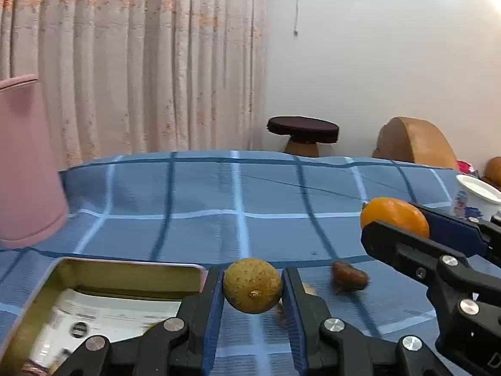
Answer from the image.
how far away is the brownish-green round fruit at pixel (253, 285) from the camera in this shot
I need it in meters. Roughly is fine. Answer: 0.10
